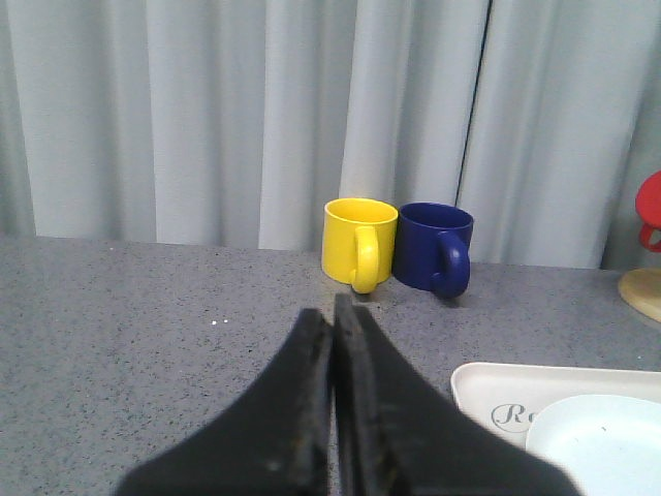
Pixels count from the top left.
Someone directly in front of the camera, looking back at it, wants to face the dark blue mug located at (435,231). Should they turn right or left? left
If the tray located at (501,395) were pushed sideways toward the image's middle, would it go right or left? left
